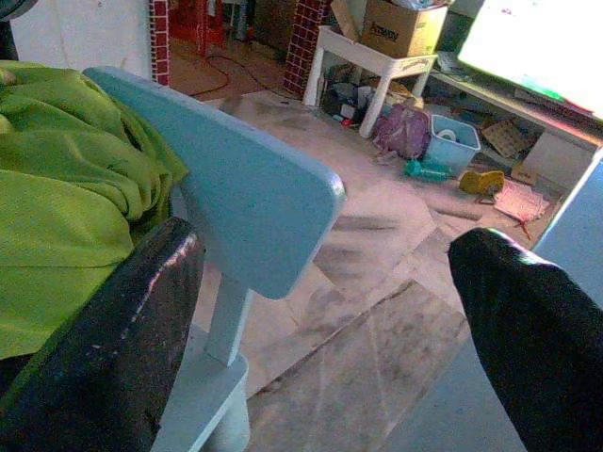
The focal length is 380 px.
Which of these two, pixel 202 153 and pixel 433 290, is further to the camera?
pixel 433 290

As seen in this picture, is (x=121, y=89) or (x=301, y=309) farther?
(x=301, y=309)

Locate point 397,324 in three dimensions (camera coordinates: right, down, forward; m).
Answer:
(0.269, 0.287, 1.082)

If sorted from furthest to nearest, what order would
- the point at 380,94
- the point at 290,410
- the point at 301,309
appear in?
the point at 380,94 → the point at 301,309 → the point at 290,410

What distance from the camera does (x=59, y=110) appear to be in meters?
0.34

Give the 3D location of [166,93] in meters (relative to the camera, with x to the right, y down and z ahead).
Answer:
(-0.152, -0.145, 0.427)

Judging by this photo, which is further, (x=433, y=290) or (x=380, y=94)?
(x=380, y=94)

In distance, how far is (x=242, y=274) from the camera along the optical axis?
458mm

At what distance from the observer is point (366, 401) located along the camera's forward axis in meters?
0.90

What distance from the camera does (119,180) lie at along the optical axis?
31.2 centimetres

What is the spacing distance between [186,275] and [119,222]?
22.4cm

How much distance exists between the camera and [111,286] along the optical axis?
6.8 centimetres

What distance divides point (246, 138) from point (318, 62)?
1.75 metres

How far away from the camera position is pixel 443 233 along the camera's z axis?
145.2 centimetres

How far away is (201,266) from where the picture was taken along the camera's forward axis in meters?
0.10

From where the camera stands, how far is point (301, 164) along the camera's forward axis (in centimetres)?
37.8

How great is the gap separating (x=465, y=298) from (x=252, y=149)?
32.9 cm

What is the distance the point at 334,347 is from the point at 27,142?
841 millimetres

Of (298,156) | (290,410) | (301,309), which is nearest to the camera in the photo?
(298,156)

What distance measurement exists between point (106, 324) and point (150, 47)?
61.26 inches

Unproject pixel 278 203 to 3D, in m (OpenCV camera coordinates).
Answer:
(-0.024, -0.020, 0.400)

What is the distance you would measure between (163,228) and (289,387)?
2.898ft

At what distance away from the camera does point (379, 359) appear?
38.87 inches
